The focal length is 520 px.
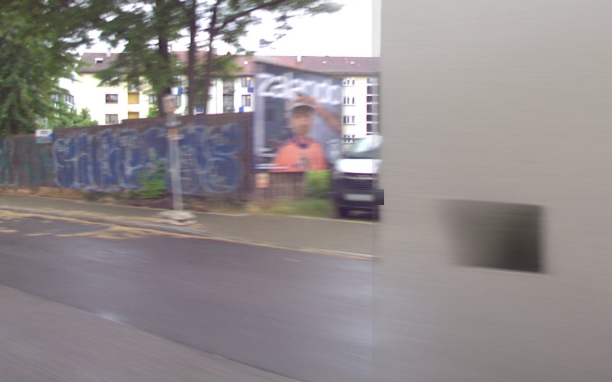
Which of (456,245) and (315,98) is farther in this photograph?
(315,98)

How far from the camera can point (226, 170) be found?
12683 millimetres

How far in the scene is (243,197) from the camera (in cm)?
1246

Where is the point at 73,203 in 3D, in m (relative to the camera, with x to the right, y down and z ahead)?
(-7.61, 0.45, 16.19)

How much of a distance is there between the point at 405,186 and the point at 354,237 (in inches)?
75.8

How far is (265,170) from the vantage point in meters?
12.5

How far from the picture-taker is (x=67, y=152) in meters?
16.5

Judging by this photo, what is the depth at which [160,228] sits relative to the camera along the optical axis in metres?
10.7

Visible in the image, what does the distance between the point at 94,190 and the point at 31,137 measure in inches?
255

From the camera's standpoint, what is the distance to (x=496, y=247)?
859 cm

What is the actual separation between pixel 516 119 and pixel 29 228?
55.3 metres

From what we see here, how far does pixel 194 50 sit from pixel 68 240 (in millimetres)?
6181

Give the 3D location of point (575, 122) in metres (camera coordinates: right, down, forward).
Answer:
(40.34, -10.42, 86.13)

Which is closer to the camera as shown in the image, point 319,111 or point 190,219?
point 190,219

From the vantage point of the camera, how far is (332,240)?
9.45m

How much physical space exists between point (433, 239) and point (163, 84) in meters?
7.79

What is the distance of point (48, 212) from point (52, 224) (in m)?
2.02

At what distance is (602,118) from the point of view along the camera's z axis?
75.0 m

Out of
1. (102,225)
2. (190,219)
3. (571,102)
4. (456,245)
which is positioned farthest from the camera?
(571,102)

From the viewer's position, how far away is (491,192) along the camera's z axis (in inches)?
626

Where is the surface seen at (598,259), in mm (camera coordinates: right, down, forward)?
(3718, 838, 7529)

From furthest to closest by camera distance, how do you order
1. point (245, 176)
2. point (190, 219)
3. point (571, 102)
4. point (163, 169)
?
point (571, 102) → point (163, 169) → point (245, 176) → point (190, 219)
